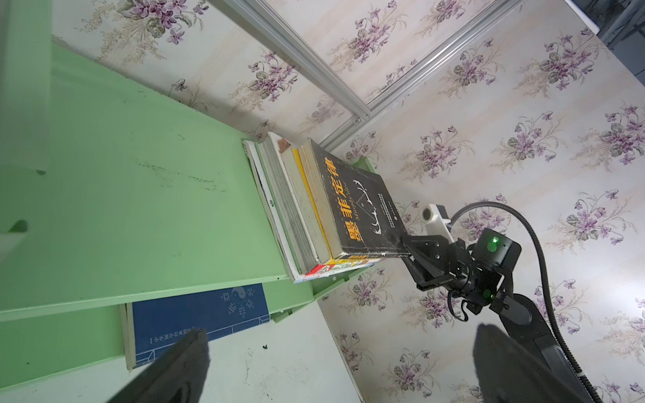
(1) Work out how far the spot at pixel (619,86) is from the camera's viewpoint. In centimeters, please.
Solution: 56.4 cm
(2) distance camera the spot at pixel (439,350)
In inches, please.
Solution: 29.2 in
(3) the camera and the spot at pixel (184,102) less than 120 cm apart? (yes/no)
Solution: Yes
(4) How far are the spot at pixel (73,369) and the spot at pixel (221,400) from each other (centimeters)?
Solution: 27.0 cm
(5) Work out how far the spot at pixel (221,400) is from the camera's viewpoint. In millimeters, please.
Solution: 477 mm
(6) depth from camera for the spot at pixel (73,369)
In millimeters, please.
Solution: 268 mm
